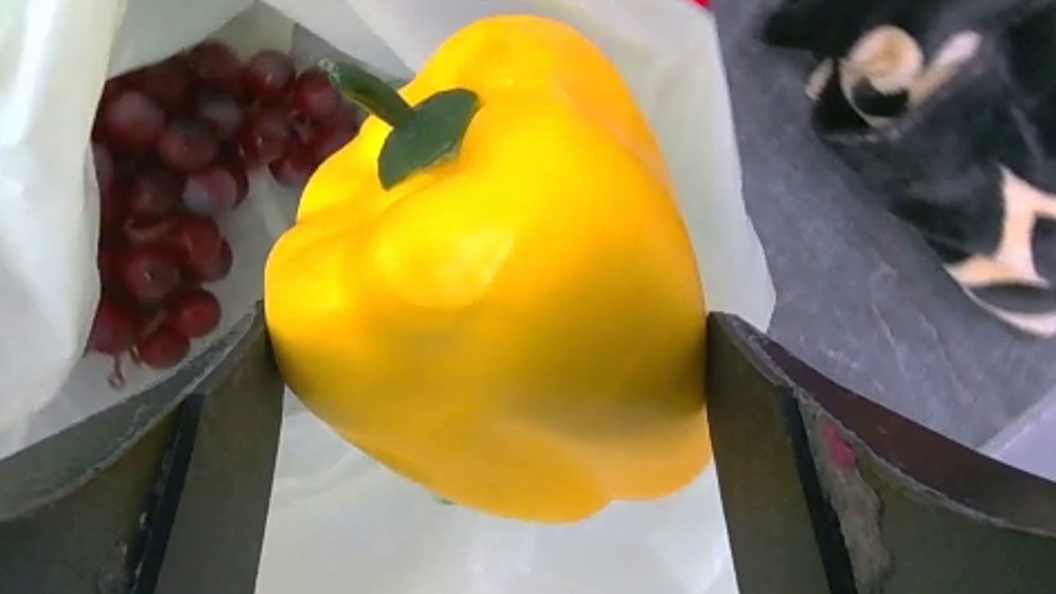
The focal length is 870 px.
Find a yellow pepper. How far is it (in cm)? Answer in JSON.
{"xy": [485, 305], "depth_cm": 12.3}
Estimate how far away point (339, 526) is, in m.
0.399
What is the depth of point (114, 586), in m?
0.082
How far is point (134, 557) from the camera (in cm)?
8.6
